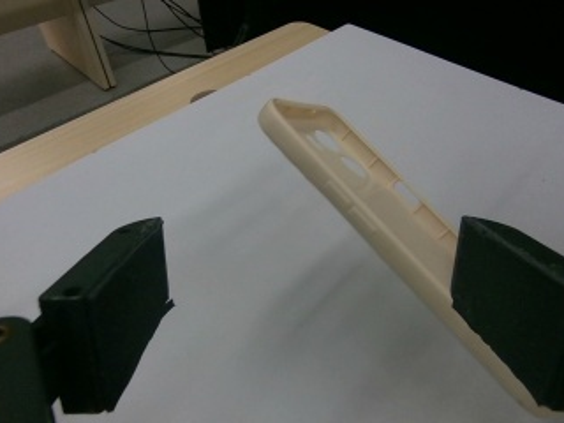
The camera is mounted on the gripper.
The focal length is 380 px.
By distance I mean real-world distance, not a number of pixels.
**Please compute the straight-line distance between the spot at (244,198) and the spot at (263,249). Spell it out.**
Fifty-six millimetres

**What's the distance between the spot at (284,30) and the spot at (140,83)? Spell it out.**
One thousand two hundred seventy-six millimetres

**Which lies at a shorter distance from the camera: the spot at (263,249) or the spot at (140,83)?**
The spot at (263,249)

